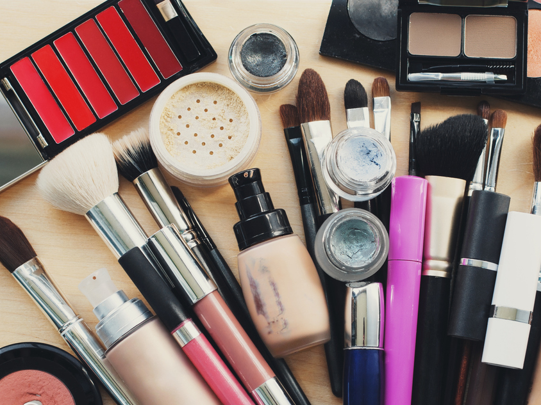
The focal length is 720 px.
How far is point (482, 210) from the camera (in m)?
0.345
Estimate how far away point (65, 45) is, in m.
0.377
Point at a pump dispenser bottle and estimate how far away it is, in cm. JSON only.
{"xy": [277, 272], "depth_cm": 34.5}
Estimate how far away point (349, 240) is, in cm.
35.0
